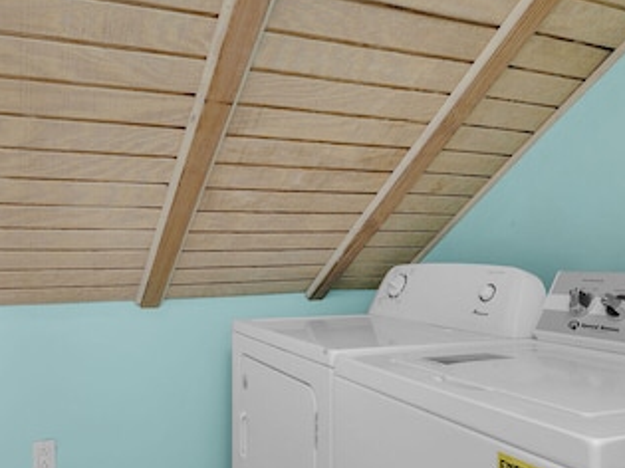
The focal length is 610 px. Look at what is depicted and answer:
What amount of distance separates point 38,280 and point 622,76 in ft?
6.37

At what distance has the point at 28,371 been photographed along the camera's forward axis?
6.73 feet

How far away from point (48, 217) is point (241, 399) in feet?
2.81

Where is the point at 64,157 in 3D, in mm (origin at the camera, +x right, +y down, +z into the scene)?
(-668, -204, 1591)

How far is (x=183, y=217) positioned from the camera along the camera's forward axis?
6.06 feet

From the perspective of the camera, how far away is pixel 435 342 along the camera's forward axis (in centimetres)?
158

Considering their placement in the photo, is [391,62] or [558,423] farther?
[391,62]

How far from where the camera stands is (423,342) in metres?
1.58

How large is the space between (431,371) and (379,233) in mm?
1211

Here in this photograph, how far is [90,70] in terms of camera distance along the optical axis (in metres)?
1.40

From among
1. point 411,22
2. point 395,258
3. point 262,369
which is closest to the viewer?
point 411,22

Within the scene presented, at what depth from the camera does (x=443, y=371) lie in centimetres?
121

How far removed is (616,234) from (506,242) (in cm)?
43

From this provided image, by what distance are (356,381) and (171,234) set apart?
85 cm

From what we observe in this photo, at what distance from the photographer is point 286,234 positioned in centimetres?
221

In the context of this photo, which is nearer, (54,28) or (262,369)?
(54,28)

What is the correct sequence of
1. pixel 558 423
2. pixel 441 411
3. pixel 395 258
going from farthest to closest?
pixel 395 258
pixel 441 411
pixel 558 423

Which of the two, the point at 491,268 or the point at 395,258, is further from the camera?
the point at 395,258

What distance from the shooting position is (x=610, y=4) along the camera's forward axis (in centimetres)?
173

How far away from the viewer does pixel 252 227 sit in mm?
2090

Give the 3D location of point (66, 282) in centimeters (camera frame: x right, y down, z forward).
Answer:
(-85, 17, 203)

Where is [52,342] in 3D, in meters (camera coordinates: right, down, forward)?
(-0.93, 0.39, 2.09)

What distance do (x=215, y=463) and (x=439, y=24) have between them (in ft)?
5.86
